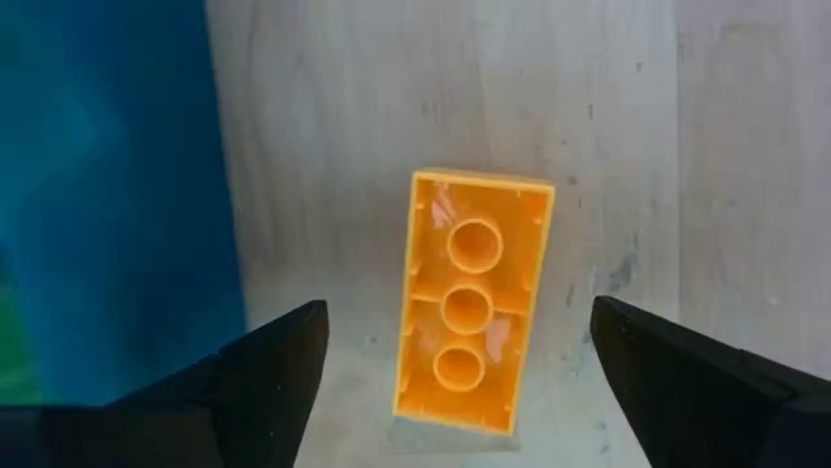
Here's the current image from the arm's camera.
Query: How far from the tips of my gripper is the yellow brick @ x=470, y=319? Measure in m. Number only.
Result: 0.009
